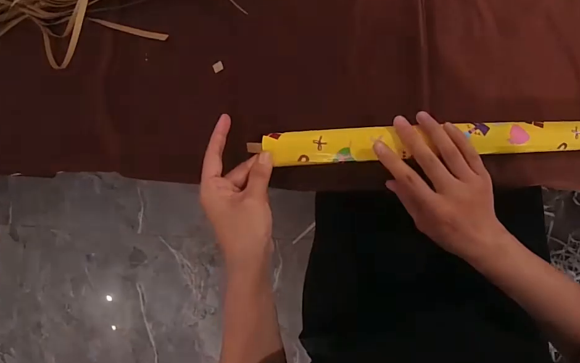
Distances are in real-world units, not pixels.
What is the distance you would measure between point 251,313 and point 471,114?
0.292m

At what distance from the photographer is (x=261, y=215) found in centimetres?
33.2

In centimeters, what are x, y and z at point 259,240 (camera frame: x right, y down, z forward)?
(-2.7, 5.3, 33.3)

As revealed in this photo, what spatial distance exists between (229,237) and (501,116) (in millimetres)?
292

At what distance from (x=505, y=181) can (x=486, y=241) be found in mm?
70

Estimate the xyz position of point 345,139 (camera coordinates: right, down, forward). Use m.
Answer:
(0.051, -0.039, 0.347)

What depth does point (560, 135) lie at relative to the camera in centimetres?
30.1

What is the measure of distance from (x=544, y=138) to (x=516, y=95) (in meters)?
0.060

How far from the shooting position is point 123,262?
4.283ft

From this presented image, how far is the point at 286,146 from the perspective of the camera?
0.357m

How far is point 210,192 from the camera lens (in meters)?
0.337

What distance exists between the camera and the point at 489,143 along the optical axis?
31.6 cm

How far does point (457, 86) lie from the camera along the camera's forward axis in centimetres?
35.1

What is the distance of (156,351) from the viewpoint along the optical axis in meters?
1.272

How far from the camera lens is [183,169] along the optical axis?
16.23 inches

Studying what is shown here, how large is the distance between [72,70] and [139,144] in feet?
0.536

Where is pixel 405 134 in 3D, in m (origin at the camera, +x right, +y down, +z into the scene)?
(0.103, -0.042, 0.328)

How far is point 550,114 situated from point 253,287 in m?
0.353
